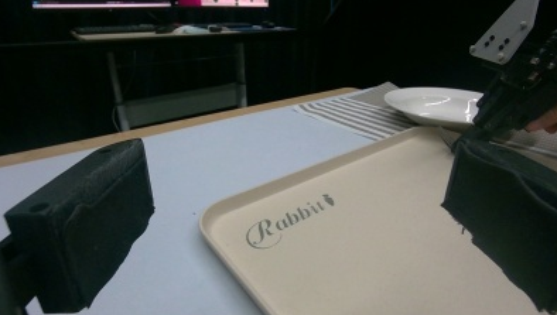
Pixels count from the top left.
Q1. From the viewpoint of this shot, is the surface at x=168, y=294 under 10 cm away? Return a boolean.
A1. false

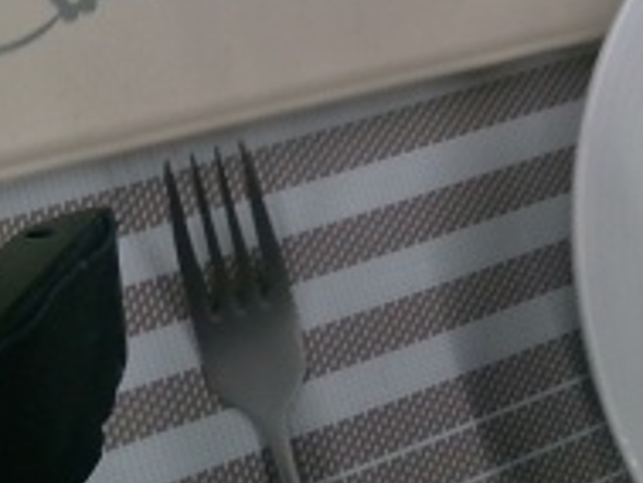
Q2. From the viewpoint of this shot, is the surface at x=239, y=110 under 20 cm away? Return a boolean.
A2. true

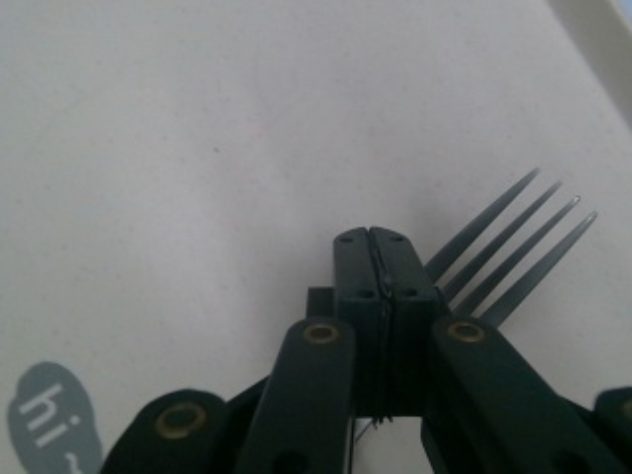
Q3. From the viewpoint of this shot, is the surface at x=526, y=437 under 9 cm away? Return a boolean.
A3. true

